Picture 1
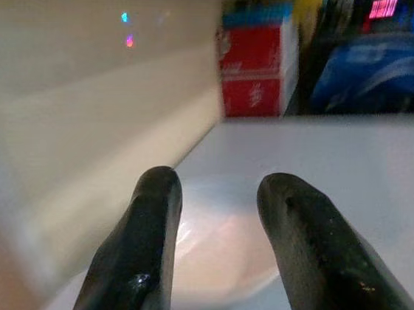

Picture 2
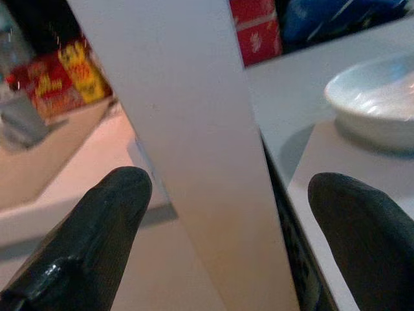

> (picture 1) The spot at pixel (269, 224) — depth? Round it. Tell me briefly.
9 centimetres or so.
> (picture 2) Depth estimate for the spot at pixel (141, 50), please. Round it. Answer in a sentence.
It's roughly 15 centimetres from the lens.
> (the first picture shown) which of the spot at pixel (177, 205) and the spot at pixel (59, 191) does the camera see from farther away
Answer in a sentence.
I think the spot at pixel (59, 191).
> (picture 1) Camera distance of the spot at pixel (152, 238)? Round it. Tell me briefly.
Looks like 6 centimetres.
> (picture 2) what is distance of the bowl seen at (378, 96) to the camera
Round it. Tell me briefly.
29 centimetres, roughly.
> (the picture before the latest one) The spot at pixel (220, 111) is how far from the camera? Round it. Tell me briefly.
About 74 centimetres from the camera.
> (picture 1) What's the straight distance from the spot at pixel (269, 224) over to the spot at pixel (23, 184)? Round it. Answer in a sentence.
The distance is about 25 centimetres.
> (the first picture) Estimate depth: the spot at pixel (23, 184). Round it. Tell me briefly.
Close to 26 centimetres.
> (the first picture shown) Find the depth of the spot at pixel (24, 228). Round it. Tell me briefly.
About 26 centimetres.
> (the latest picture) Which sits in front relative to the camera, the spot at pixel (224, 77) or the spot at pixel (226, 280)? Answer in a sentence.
The spot at pixel (224, 77) is closer.
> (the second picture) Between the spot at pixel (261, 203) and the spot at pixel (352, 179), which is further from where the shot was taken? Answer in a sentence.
That would be the spot at pixel (261, 203).
